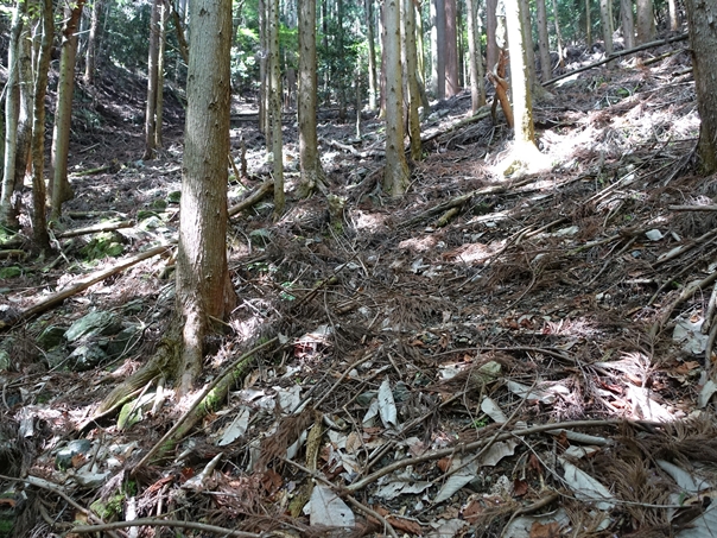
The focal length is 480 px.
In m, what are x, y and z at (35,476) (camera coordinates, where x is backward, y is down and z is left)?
(-3.06, 1.34, 2.08)

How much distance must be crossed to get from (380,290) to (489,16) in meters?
14.9

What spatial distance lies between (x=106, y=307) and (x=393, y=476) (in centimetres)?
463

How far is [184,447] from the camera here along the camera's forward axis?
3084mm

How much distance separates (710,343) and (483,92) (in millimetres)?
12264

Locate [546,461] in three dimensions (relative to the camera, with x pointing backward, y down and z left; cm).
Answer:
(-225, 89, -87)

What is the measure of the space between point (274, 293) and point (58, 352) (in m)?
2.36

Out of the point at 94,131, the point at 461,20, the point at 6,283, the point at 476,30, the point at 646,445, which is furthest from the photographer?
the point at 461,20

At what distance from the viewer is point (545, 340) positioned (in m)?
3.19

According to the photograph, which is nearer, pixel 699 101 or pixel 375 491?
pixel 375 491

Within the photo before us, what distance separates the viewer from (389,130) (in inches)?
318

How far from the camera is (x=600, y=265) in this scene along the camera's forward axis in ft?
12.8

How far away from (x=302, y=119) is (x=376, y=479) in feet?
23.3

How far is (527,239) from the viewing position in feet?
16.3

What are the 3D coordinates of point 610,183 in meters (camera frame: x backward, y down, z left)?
(-5.55, -0.97, -2.87)

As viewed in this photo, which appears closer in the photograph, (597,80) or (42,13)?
(42,13)

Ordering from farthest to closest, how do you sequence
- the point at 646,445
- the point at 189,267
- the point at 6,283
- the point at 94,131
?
the point at 94,131
the point at 6,283
the point at 189,267
the point at 646,445

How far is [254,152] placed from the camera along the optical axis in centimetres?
1525

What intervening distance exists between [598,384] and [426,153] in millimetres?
7890

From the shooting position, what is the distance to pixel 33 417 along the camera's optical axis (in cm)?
364

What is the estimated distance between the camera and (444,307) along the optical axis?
412cm

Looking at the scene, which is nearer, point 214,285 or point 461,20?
point 214,285

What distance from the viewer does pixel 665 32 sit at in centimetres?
1834
